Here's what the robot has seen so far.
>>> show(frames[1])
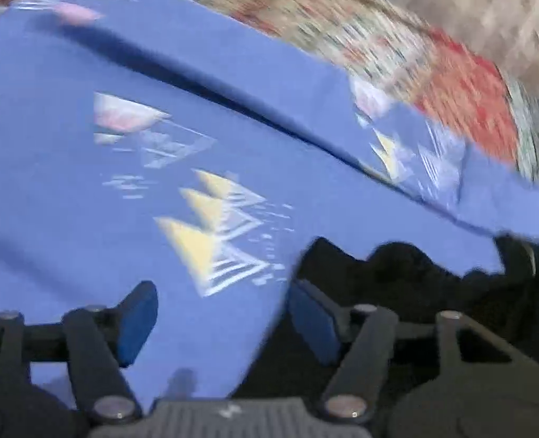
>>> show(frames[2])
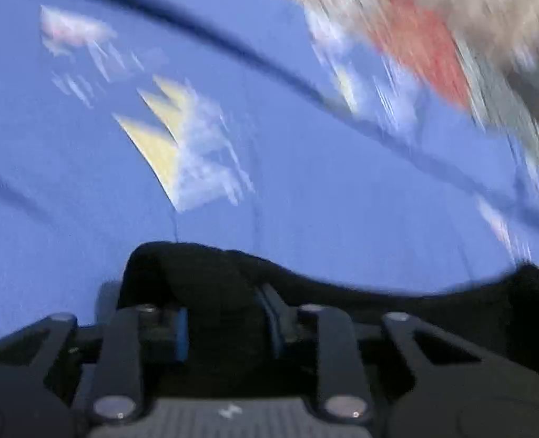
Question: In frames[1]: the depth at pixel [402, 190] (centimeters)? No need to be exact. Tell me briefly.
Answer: Pixel [402, 190] sits about 50 centimetres away.

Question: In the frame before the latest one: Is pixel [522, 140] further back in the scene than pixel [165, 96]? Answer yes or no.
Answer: yes

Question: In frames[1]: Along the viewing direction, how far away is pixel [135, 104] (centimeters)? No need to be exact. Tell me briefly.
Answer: Its depth is about 41 centimetres.

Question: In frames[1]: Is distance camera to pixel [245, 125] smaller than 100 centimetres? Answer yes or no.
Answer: yes

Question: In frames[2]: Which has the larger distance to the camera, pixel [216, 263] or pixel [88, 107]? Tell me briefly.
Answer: pixel [88, 107]

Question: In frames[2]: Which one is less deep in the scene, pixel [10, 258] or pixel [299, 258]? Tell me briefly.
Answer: Pixel [10, 258], by the look of it.

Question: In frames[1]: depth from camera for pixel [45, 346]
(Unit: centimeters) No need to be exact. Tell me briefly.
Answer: Estimated at 8 centimetres.

